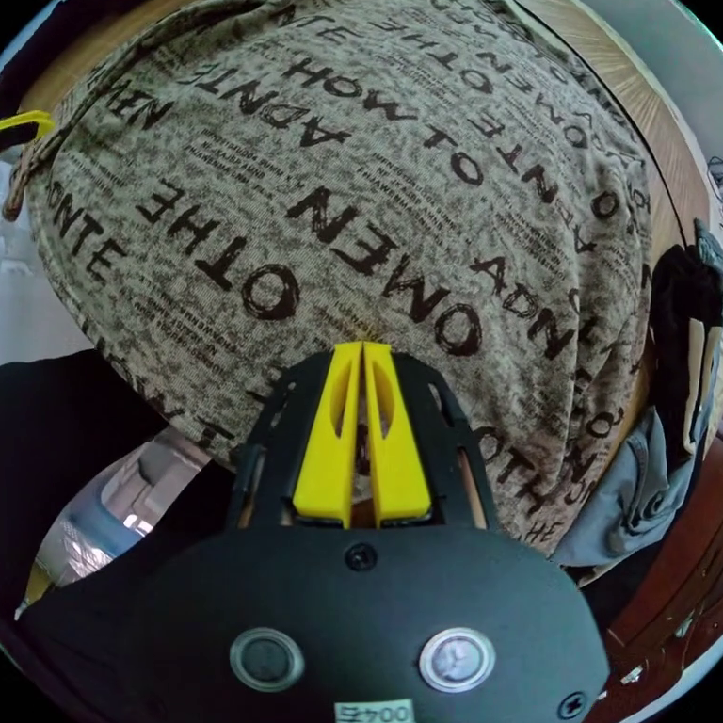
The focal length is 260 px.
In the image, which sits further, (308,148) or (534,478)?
(534,478)

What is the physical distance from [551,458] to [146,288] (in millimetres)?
381

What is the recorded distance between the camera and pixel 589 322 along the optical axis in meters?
0.207

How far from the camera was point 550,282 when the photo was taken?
0.656 ft

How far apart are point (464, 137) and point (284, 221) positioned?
6.83 inches

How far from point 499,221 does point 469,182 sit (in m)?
0.042

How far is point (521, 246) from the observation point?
0.635 feet

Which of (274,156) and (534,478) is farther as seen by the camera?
(534,478)

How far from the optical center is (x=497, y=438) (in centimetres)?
21.1

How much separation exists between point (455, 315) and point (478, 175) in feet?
0.419

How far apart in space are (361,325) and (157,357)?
152mm

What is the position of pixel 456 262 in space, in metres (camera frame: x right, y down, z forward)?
(0.073, -0.077, 0.187)

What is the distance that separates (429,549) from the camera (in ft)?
0.152

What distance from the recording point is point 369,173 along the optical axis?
0.167 meters

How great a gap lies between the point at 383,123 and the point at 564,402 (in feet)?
0.950

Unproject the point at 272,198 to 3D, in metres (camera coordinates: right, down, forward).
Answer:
(-0.063, -0.115, 0.160)

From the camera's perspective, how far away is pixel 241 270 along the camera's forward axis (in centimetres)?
16.4

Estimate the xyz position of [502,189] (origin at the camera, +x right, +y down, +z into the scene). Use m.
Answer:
(0.124, -0.152, 0.184)

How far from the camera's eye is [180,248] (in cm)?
15.4

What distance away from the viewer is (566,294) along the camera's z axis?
199mm

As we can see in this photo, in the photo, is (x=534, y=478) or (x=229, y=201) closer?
(x=229, y=201)
